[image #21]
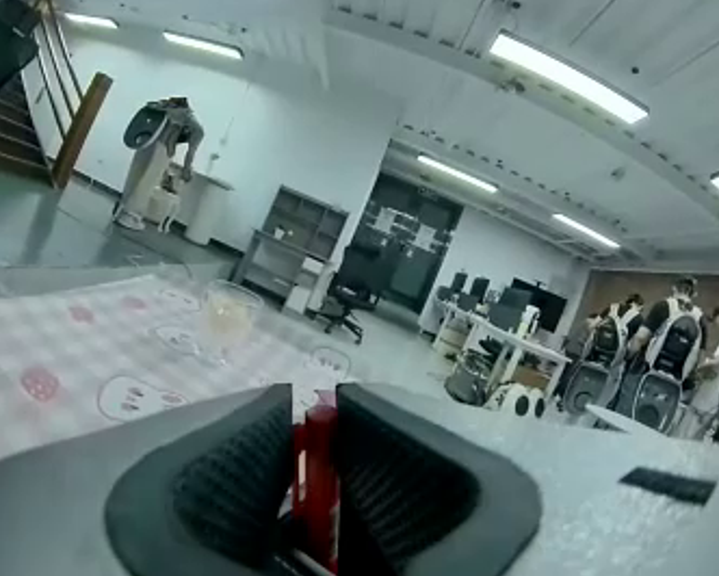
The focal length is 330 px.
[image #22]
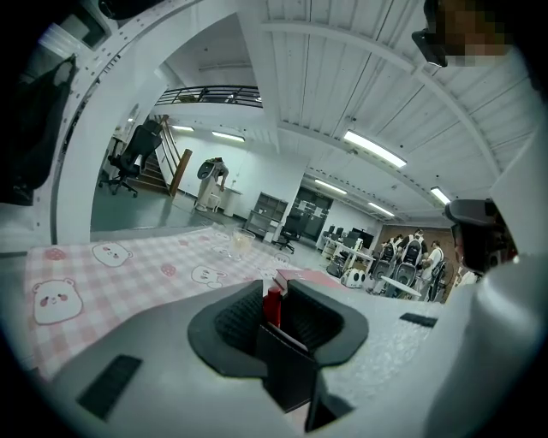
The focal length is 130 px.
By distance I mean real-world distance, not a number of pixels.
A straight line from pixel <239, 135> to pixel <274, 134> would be 1.5 metres long.
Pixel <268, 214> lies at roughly 3.8 metres from the camera.
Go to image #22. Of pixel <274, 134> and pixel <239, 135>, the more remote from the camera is pixel <239, 135>.
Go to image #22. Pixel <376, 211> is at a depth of 4.2 metres.
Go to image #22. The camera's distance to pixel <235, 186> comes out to 3.9 metres.
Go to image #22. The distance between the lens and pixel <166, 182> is 3.0 metres.
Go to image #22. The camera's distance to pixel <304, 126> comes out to 2.5 metres.
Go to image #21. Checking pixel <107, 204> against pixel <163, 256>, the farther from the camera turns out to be pixel <107, 204>.
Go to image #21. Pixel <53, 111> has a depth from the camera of 2.2 metres.
